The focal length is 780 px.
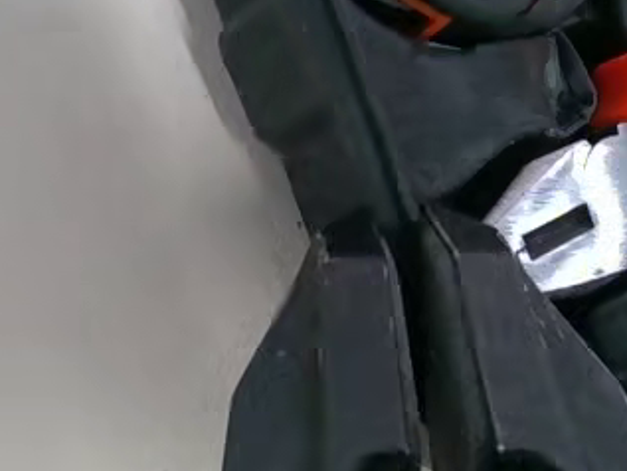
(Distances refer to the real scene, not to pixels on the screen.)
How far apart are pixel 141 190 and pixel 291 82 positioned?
26mm

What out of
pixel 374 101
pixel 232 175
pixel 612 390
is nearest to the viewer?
pixel 612 390

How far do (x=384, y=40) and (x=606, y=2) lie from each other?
2.17 inches

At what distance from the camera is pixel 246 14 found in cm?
10.3

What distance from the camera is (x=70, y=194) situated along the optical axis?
0.104 m

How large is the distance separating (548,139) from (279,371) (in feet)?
0.227

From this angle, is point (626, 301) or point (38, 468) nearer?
point (38, 468)

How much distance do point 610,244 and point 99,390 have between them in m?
0.077

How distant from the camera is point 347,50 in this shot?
9.5cm

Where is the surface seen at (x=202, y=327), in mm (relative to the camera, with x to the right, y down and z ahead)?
(-15, 12, 108)

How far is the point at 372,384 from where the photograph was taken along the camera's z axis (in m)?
0.066

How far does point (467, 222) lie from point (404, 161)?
11 mm

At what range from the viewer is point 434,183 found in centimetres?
10.7

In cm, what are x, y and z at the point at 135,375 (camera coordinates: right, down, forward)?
(-2.3, 1.8, 10.3)

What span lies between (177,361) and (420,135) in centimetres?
4.5

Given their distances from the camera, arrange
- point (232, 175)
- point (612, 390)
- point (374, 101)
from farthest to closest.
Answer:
1. point (232, 175)
2. point (374, 101)
3. point (612, 390)

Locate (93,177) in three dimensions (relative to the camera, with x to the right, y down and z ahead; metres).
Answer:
(-0.029, -0.008, 0.105)

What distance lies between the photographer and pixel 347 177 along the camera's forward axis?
98 mm

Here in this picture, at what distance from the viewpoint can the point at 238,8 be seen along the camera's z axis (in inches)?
4.15

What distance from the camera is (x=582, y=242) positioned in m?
0.117

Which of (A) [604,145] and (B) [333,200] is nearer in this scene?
(B) [333,200]

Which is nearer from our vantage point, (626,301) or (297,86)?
(297,86)

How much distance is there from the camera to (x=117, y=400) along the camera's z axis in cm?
10.1
